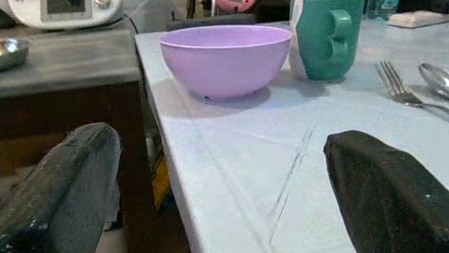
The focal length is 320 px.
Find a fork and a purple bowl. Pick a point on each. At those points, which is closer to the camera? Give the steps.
Fork: pixel (398, 92), depth ≈ 33.3 cm
Purple bowl: pixel (219, 62), depth ≈ 30.2 cm
Compare the depths: 30.2 < 33.3
Answer: purple bowl
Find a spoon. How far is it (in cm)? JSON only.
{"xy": [439, 79], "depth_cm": 33.8}
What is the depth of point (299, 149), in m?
0.255
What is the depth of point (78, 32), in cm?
82.8
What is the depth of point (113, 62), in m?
0.547
